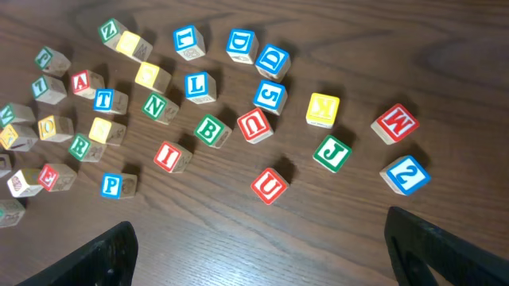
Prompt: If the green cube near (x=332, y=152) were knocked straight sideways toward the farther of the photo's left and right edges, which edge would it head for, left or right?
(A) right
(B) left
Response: (B)

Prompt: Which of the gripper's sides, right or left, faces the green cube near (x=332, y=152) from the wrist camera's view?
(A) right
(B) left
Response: (A)

